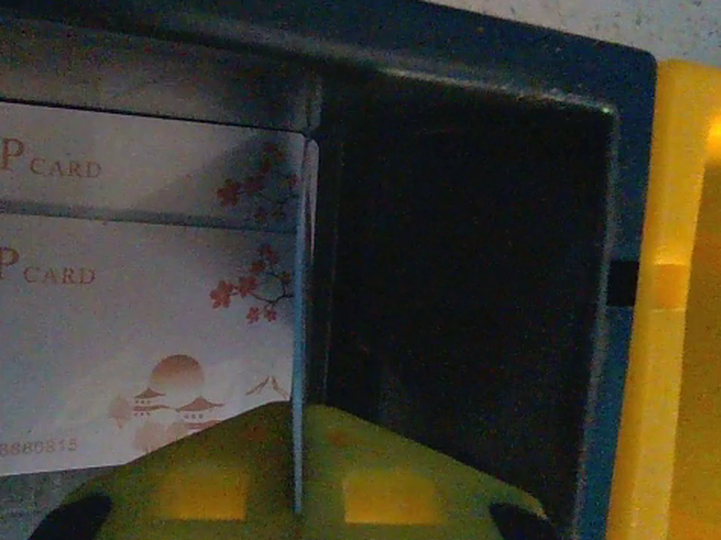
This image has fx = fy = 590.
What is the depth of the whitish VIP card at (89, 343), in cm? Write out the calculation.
Actual size ≈ 5.3 cm
Endpoints: (81, 466), (97, 222)
Size in the image = √((97 - 81)² + (466 - 222)²) = 245 px
Depth = focal length · actual size / size in the image = 590 · 5.3 / 245 = 12.8 cm
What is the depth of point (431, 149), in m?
0.116
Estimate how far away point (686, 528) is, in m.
0.184
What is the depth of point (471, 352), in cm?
10.7
